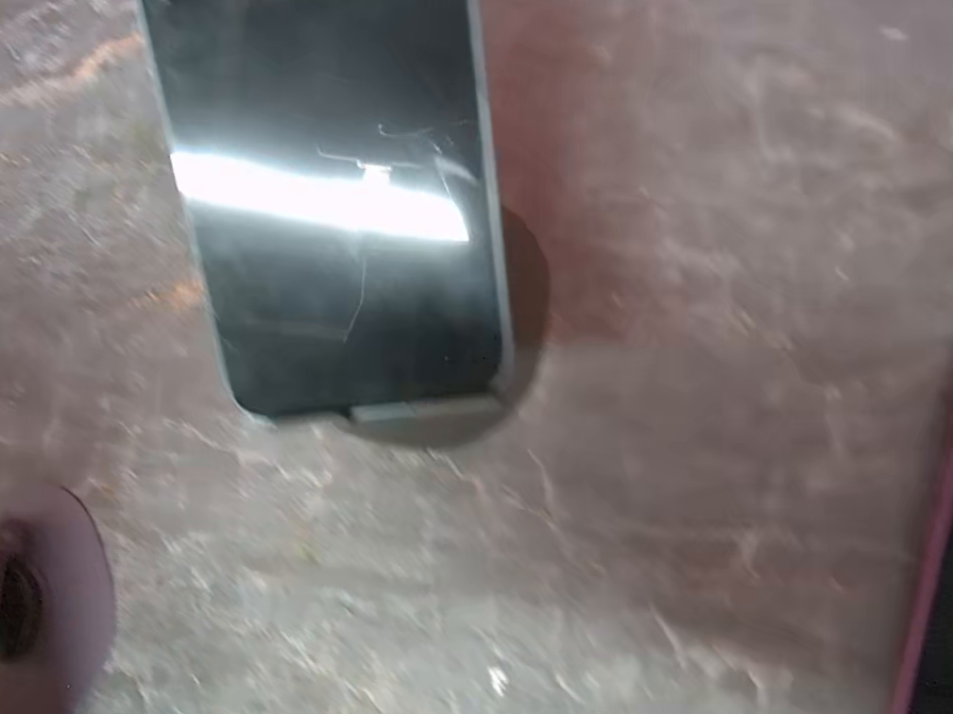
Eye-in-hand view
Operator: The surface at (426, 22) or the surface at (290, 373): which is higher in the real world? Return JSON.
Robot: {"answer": "surface at (426, 22)"}
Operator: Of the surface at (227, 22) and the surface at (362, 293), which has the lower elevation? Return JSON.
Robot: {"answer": "surface at (362, 293)"}
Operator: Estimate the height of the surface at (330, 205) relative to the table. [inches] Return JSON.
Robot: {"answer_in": 3.1}
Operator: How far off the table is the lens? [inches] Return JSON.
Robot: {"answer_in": 8.5}
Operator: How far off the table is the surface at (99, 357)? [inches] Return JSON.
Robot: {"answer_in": 0.0}
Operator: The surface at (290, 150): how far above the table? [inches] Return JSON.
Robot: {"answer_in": 3.3}
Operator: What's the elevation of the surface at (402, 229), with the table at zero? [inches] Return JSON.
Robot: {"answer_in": 2.8}
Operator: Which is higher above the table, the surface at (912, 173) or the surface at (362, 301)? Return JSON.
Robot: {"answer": "surface at (362, 301)"}
